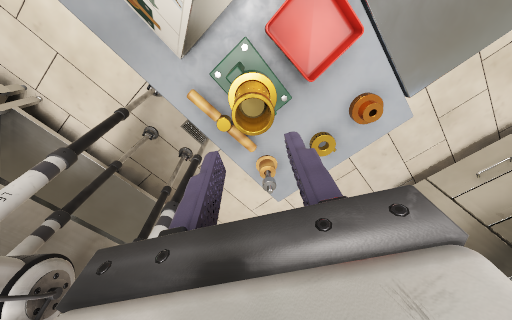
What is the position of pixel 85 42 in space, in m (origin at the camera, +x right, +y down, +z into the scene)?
(-0.956, -0.659, 1.119)

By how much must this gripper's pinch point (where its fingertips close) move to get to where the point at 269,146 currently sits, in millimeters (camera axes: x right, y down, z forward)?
(35, -28, 342)

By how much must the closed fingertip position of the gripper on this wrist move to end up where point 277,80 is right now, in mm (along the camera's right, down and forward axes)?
(46, -157, 254)

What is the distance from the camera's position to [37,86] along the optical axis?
1233mm

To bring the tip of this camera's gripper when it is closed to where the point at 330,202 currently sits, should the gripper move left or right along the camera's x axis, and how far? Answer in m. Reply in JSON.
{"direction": "right", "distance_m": 0.026}

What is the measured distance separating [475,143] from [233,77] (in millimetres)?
2074

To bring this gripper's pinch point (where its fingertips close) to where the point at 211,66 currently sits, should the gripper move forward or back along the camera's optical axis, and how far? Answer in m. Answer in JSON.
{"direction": "forward", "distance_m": 0.247}

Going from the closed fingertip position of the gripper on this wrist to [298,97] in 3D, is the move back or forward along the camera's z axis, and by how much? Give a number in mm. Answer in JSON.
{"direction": "forward", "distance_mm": 282}

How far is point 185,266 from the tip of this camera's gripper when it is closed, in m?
0.103

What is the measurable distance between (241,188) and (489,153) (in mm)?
1723

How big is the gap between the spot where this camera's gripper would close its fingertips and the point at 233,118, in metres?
0.113

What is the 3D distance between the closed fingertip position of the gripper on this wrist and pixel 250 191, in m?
1.570

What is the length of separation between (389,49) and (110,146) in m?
1.697

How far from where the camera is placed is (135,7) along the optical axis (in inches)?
12.95

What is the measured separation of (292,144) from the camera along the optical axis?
128 millimetres

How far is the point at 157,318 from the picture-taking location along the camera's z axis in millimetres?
47

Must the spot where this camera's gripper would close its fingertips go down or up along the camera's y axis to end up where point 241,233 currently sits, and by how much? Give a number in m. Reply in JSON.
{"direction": "down", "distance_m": 0.028}

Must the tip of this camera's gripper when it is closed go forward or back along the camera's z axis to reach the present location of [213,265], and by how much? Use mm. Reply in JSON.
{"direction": "back", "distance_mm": 97}

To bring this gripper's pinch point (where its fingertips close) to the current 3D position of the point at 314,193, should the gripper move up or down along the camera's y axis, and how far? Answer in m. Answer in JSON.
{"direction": "down", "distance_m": 0.020}

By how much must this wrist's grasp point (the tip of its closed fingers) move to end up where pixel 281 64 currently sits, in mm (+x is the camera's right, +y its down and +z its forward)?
(53, -187, 248)
